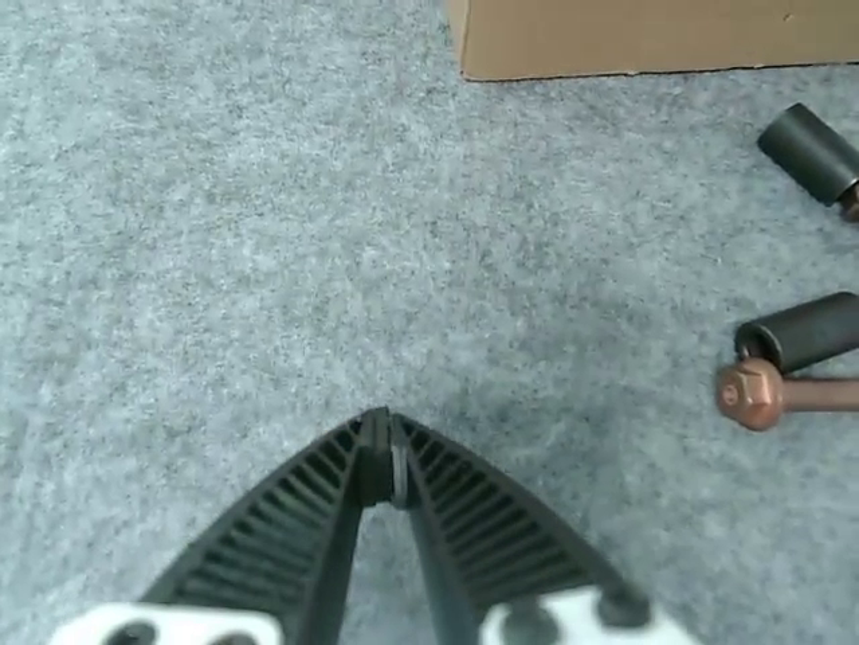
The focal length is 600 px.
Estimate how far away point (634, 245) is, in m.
0.203
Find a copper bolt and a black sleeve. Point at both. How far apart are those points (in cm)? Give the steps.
Copper bolt: pixel (768, 394), depth ≈ 16.5 cm
Black sleeve: pixel (805, 331), depth ≈ 17.4 cm
Gap across the image ≈ 2.3 cm
Depth gap = 17.4 − 16.5 = 0.9 cm
Distance = √(gap across the image² + depth gap²) = √(2.3² + 0.9²) = 2.5 cm
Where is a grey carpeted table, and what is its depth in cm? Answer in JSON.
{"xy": [201, 202], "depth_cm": 19.9}
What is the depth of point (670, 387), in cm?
18.2
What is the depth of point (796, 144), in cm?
20.9
